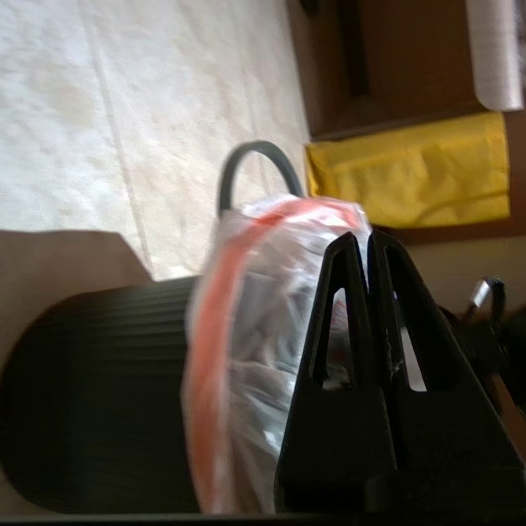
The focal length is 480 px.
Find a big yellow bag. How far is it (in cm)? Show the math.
Location: (422, 172)
Endpoints: (403, 128), (416, 226)
Apparent span = sqrt((416 - 403)**2 + (226 - 128)**2) = 99 px
Physical span ~ 18.7 cm
Depth = focal length * physical span / apparent span = 480 * 18.7 / 99 = 90.7 cm
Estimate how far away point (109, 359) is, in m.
0.329
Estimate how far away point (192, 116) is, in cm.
59.0
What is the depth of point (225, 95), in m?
0.654
